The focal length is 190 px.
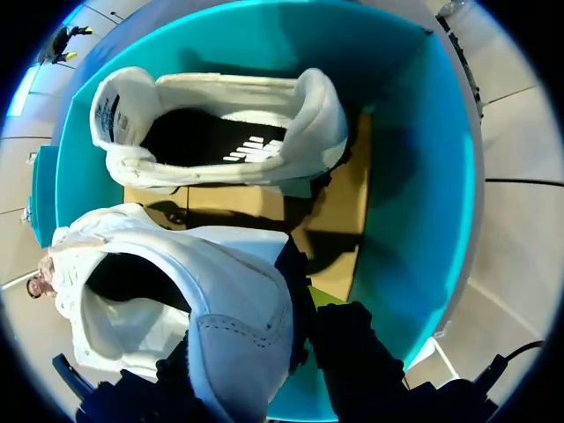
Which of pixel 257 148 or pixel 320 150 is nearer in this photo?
pixel 320 150

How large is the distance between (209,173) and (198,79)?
0.227 feet

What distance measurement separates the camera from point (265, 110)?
5.74 inches

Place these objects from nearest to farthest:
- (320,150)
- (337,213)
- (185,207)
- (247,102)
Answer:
(320,150) < (247,102) < (337,213) < (185,207)

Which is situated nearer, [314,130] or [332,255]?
[314,130]

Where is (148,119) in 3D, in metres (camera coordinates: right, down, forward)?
(-0.114, -0.083, 0.115)

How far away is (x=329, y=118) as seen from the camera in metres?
0.07

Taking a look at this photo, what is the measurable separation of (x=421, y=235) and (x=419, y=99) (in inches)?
3.52

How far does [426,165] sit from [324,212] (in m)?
0.12

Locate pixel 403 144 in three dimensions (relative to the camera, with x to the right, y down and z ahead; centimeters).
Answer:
(9.3, -5.4, 11.1)

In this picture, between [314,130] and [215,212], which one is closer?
[314,130]

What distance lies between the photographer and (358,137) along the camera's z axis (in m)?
0.18

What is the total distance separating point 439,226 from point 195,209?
0.23 metres

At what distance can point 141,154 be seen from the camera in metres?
0.08

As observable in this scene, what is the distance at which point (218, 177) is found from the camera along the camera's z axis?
0.11m

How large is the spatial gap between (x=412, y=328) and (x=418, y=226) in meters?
0.06

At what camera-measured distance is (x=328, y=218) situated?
0.639ft

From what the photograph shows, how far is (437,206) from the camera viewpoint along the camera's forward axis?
73 mm

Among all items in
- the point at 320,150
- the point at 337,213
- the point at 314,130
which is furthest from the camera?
the point at 337,213

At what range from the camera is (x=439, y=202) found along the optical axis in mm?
71

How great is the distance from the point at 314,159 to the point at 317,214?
100mm

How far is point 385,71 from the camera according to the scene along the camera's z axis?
96mm

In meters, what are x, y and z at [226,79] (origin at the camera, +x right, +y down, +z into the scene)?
(-0.037, -0.094, 0.099)
